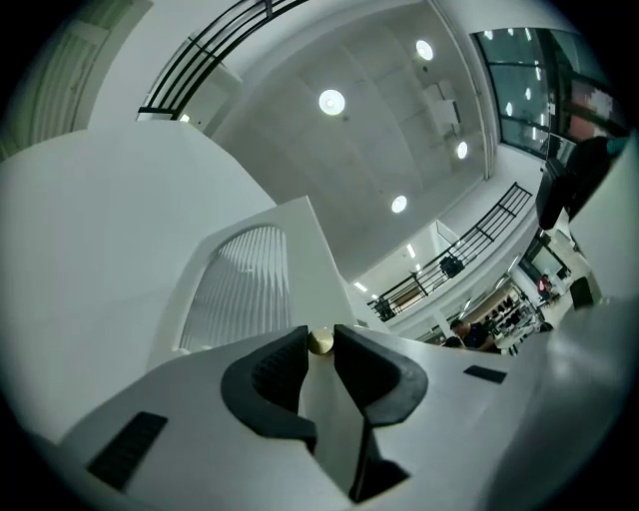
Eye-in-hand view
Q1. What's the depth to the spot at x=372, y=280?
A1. about 6.94 m

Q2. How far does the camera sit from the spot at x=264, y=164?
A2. about 4.00 m

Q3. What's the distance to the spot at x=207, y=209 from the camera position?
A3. about 0.78 m

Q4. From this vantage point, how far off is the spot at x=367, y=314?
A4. about 1.89 m

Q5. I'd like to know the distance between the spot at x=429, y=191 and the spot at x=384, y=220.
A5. about 2.36 m

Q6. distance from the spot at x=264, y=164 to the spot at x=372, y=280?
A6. about 6.51 m

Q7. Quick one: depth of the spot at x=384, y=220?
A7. about 5.76 m

